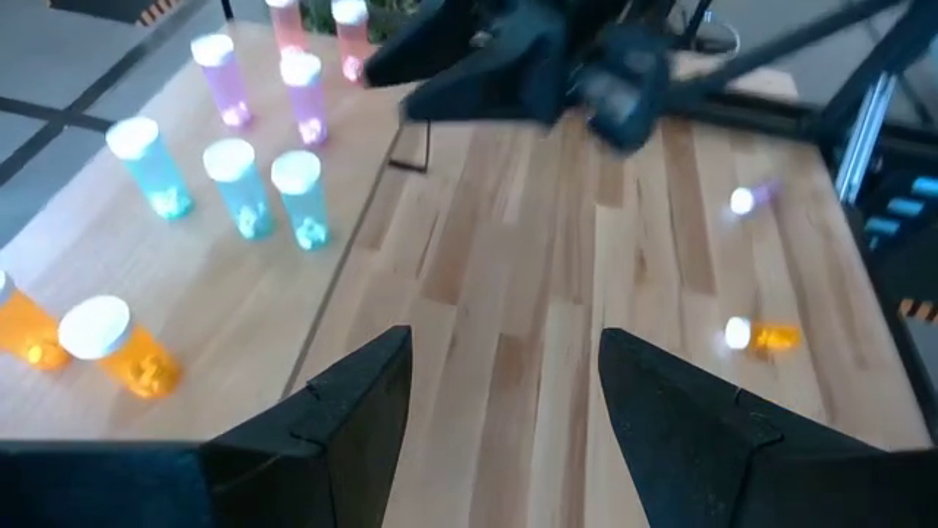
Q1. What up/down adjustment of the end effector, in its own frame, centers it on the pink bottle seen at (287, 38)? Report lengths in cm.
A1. 10.2 cm up

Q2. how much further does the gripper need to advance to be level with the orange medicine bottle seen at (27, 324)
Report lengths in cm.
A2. roughly 10.7 cm

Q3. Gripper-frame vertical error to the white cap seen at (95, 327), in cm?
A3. 3.7 cm down

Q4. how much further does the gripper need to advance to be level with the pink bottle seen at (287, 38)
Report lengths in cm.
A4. roughly 35.1 cm

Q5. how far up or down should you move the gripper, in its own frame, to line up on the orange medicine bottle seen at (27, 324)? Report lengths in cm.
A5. 4.8 cm down

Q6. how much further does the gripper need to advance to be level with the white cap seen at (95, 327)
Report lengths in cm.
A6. roughly 8.2 cm

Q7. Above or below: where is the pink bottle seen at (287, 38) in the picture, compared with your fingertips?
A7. above

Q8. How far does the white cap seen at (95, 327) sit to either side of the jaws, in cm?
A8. 17.1 cm to the left

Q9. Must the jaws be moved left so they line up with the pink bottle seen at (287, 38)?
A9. yes

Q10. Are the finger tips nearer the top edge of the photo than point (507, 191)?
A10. no

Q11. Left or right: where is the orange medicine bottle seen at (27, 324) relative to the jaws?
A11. left

